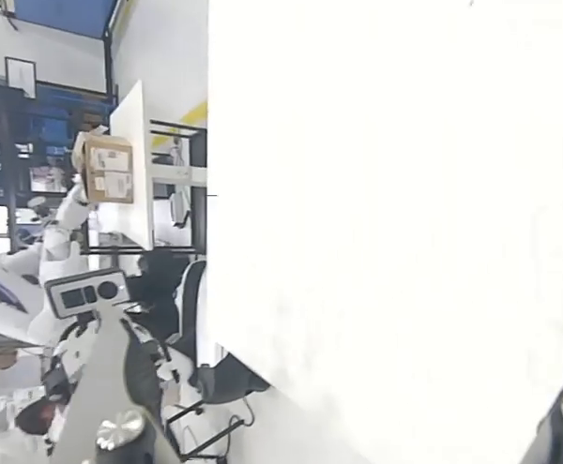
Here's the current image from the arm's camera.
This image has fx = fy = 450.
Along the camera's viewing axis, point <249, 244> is 62 cm out.
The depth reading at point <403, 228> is 33 cm.
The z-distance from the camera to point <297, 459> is 200 cm.
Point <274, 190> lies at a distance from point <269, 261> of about 9 cm.
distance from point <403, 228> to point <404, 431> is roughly 17 cm
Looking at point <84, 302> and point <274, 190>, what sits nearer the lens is point <84, 302>.
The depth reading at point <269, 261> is 56 cm.
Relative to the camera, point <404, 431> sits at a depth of 32 cm.
